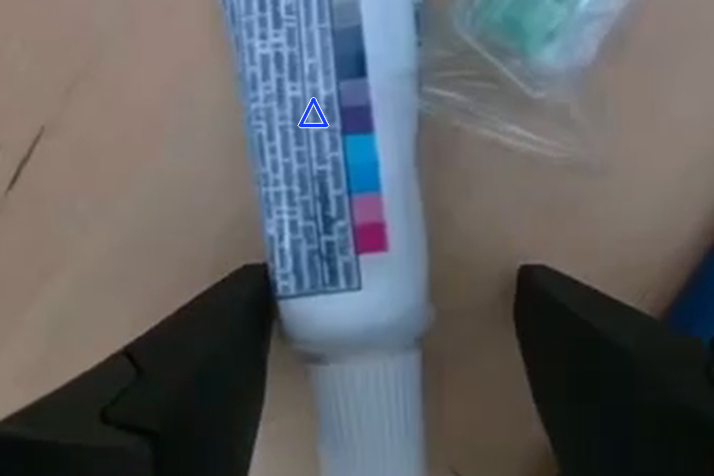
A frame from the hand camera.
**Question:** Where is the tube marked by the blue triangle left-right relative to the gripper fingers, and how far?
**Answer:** left 13 mm

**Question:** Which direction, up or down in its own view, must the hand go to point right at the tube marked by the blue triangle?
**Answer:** up

